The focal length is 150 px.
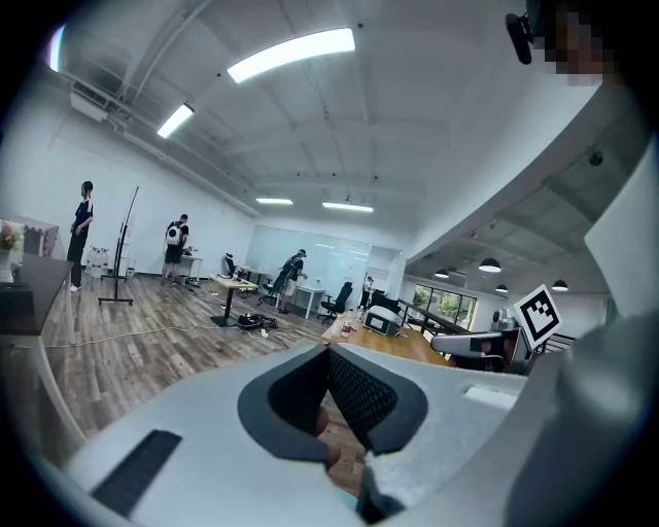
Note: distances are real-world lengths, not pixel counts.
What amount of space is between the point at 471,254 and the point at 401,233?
11.871ft

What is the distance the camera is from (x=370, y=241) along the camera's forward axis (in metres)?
4.430

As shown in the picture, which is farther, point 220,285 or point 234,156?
point 220,285

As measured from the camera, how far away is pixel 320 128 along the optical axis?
234.3 centimetres

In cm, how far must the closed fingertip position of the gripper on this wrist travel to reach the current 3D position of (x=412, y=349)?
140.0

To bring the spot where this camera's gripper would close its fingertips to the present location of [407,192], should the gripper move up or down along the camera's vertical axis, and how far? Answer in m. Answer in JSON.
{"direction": "up", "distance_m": 1.769}

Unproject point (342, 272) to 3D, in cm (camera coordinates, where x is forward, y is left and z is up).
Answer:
(450.4, -36.6, -20.4)

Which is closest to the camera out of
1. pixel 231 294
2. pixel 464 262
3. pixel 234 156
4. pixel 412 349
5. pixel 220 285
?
pixel 412 349

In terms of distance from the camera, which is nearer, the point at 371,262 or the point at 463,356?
the point at 463,356

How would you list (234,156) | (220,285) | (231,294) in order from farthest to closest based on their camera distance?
(220,285), (234,156), (231,294)

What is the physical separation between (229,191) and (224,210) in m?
0.686

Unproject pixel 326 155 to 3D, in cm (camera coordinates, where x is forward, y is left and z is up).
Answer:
(307.7, 6.3, 245.7)

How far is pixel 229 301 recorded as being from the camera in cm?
227.4

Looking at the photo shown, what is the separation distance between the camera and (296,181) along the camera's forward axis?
4.077 meters

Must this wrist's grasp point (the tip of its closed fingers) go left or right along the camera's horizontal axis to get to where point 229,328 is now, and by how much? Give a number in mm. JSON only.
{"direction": "left", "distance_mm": 1580}

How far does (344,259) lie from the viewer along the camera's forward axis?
14.927 ft

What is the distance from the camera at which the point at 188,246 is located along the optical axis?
11.546 ft

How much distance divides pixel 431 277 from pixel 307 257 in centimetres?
502.1

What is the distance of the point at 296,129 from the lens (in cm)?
242.9

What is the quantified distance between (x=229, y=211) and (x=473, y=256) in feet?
30.004

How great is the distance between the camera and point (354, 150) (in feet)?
9.025

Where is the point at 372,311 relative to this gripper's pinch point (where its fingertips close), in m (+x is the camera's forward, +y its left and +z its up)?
(1.400, -0.421, -0.413)

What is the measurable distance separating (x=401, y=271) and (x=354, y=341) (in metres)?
3.489

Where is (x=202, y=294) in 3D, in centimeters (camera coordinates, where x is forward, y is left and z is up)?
(302.0, 297.3, -69.4)

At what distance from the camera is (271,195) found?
5119 millimetres

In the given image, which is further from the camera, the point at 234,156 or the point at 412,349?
the point at 234,156

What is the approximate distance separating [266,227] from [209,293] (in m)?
3.107
